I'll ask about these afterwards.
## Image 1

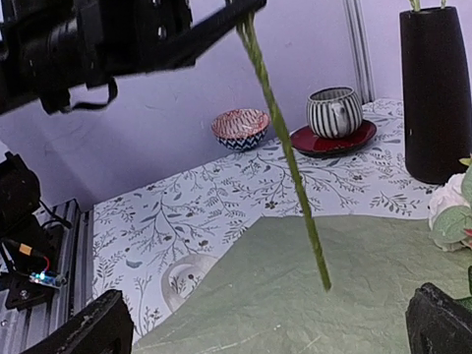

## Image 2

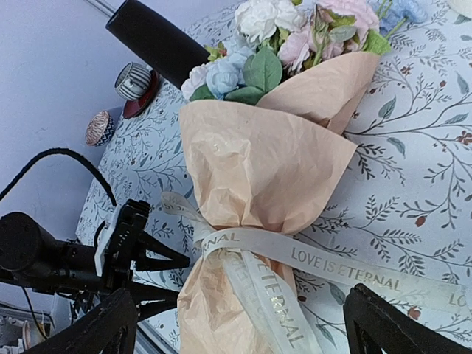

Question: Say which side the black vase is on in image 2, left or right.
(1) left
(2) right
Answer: 1

